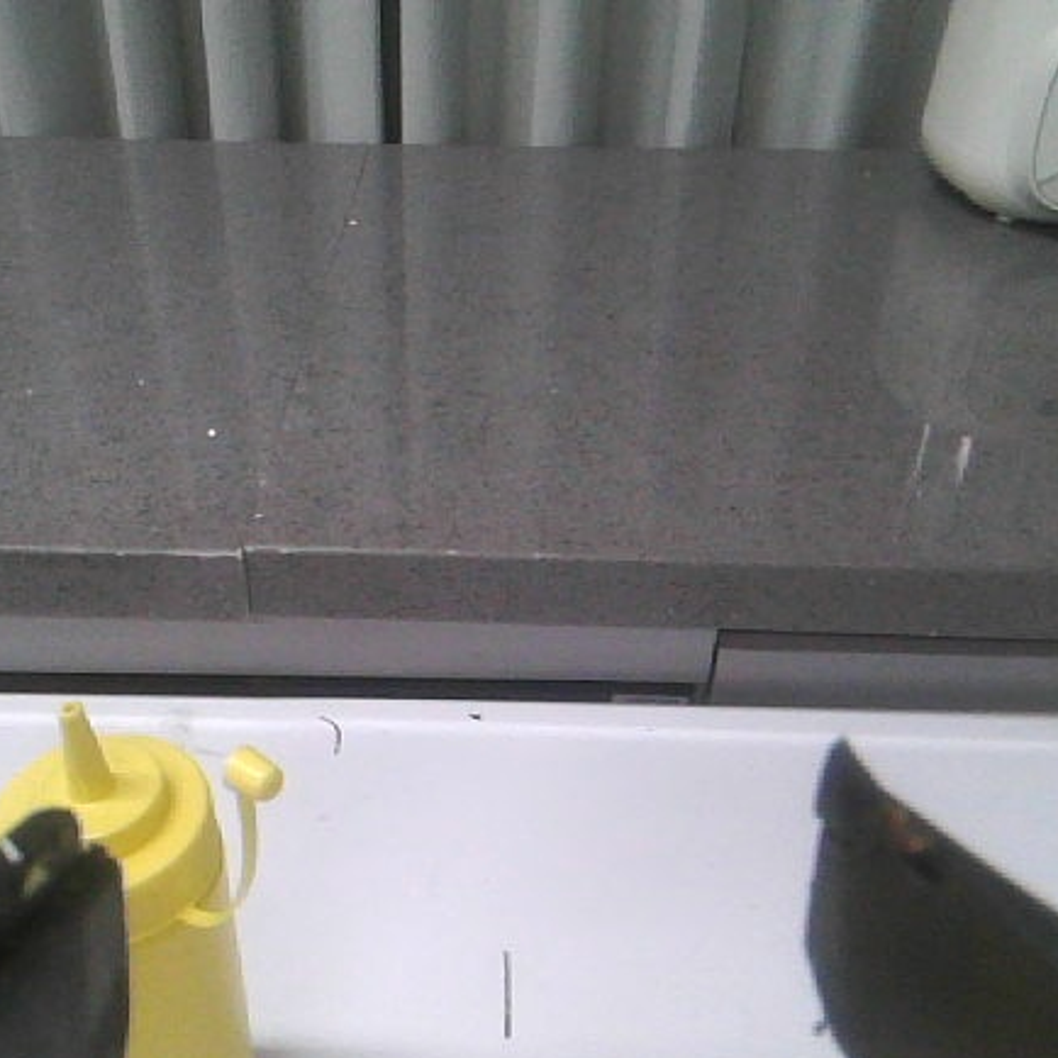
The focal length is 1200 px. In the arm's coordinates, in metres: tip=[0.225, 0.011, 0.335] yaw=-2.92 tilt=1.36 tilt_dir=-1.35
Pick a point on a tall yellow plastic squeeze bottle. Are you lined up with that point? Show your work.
Tall yellow plastic squeeze bottle: pixel (135, 791)
Spot straight below the gripper: below the picture
Error right in the picture ≈ -0.089 m
Error up in the picture ≈ 0.154 m
Picture right, in the arm's axes = (cos(yaw), sin(yaw)) = (cos(-2.92), sin(-2.92)) = (-0.976, -0.220)
Picture up, in the arm's axes = (-sin(yaw), cos(yaw)) = (0.220, -0.976)
Move = error right * picture right + error up * picture up = -0.089 * (-0.976, -0.220) + 0.154 * (0.220, -0.976) = (0.121, -0.131) m
Target = tip + move = (0.225, 0.011) + (0.121, -0.131) = (0.346, -0.120) m
Length of the move = sqrt(0.121^2 + (-0.131)^2) = 0.178 m
Lined up (within 0.02 m)? 0.178 >= 0.02, so no
